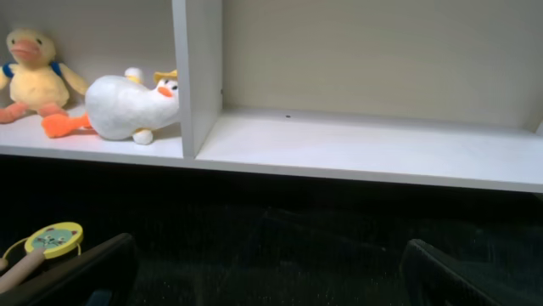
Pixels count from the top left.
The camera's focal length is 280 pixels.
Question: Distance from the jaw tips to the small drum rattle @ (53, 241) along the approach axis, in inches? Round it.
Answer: Approx. 5 inches.

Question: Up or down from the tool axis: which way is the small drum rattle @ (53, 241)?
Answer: Move the gripper down.

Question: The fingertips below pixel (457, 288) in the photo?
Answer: No.

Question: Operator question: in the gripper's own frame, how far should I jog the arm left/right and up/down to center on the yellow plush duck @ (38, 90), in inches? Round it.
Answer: Go 13 inches left and 1 inch down.

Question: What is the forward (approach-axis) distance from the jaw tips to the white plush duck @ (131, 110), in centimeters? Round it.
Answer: 22 centimeters along the approach axis.

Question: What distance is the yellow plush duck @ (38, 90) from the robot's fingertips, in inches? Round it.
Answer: 18 inches, roughly.

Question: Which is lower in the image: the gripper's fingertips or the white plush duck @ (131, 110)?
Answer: The gripper's fingertips are lower in the image.

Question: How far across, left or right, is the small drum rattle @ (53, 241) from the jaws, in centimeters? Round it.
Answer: Should be 23 centimeters left.

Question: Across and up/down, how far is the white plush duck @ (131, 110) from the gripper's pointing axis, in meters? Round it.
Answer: Go 0.16 meters left and 0.03 meters down.

